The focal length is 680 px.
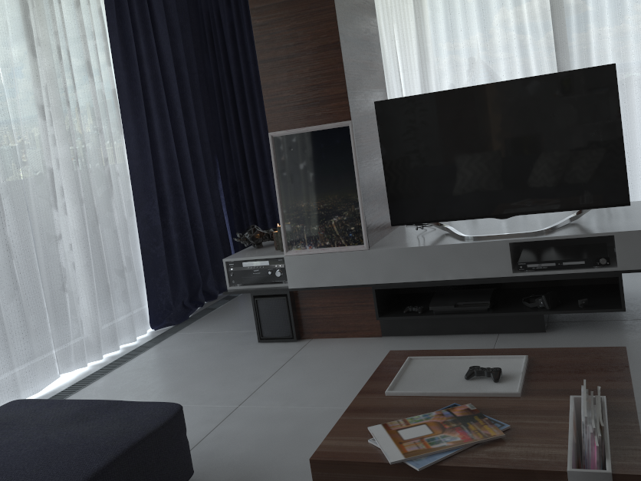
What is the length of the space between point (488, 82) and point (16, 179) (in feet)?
10.3

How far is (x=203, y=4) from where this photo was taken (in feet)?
17.3

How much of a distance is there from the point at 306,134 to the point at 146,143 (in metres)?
1.44

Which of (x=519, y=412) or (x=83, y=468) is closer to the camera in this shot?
(x=519, y=412)

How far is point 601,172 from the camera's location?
3350mm

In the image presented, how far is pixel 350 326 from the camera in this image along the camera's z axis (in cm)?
385

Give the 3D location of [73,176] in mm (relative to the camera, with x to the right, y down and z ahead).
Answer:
(-1462, -377, 3994)

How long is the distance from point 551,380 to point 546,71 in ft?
10.2

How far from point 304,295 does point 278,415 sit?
105cm

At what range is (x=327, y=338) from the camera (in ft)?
12.9

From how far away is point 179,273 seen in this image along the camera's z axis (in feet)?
16.2

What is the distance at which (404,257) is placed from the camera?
11.8ft

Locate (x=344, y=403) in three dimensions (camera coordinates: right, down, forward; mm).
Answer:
(105, 701, 2987)

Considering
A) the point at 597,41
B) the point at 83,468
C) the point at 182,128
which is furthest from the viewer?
the point at 182,128

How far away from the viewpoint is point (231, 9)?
17.3 ft

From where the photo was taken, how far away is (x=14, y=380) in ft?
11.6

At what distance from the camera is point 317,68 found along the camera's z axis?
3609mm

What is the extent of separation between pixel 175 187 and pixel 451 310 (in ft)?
7.62

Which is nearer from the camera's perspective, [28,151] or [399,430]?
[399,430]

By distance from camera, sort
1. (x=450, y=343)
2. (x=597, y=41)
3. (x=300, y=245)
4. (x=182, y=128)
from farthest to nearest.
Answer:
1. (x=182, y=128)
2. (x=597, y=41)
3. (x=300, y=245)
4. (x=450, y=343)

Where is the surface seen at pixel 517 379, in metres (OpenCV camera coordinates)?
(0.60, 0.42, 2.09)

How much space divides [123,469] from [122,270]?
2376 mm

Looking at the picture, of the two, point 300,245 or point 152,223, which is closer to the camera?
point 300,245
